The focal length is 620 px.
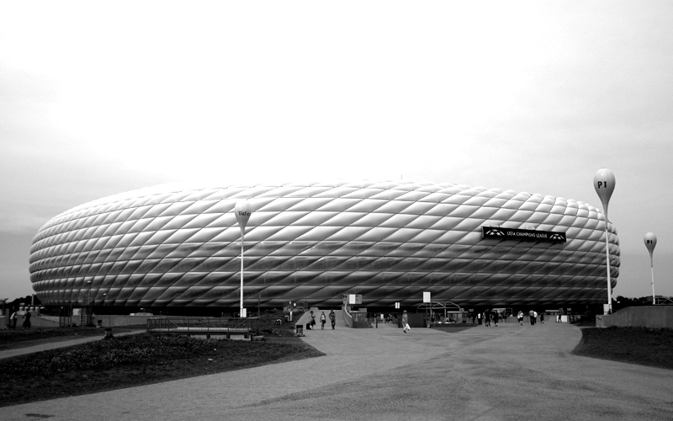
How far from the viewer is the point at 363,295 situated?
54938 mm

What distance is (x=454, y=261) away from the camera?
5641 cm

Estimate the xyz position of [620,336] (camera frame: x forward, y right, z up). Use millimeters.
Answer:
(22984, 10471, -4638)

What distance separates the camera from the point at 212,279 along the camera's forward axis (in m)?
54.2

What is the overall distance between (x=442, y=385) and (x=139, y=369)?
7.55 m

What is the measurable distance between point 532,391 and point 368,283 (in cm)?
4391

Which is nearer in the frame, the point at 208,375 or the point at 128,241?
the point at 208,375

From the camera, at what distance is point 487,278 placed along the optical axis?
58.2 meters

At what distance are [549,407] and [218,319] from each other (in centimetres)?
2556

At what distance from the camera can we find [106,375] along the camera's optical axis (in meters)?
13.8

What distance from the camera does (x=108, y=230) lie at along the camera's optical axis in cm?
6031

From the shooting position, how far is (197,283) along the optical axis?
5478cm

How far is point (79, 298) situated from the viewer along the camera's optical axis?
64.3 metres

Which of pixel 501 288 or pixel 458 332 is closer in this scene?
pixel 458 332

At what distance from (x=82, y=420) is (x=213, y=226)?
151 ft

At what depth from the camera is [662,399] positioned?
983 centimetres

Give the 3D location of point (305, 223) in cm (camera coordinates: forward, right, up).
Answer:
(5378, -265, -113)

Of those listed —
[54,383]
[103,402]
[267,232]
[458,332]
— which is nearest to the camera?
[103,402]

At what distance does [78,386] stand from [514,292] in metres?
52.9

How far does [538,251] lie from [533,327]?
77.5ft

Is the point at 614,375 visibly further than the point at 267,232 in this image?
No

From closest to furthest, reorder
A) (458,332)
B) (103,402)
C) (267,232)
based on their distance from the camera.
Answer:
(103,402) < (458,332) < (267,232)

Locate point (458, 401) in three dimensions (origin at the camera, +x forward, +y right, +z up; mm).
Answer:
(9758, 1916, -2983)
